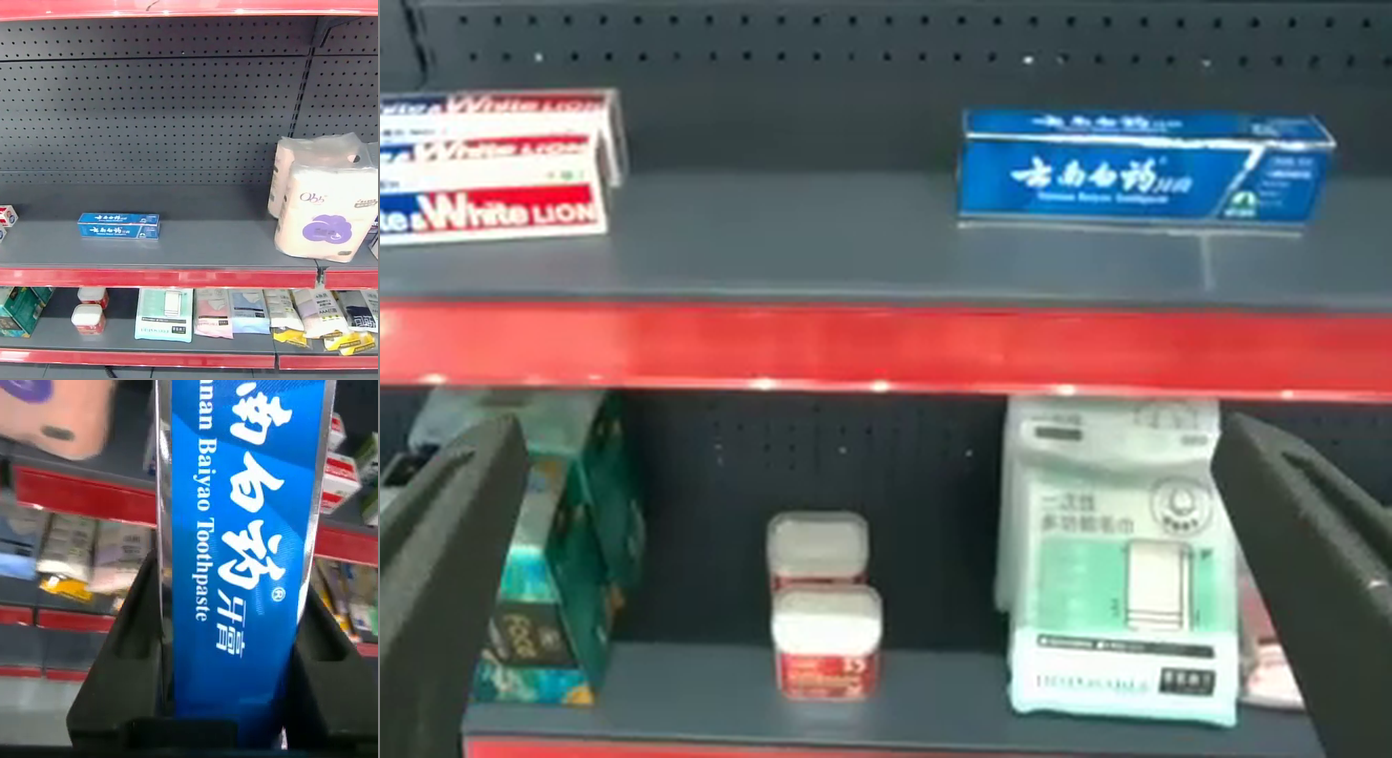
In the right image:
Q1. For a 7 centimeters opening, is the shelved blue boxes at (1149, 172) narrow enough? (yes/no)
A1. Yes

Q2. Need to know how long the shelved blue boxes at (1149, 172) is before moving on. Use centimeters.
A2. That's around 18.0 centimeters.

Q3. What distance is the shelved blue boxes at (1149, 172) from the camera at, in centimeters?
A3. About 45.1 centimeters.

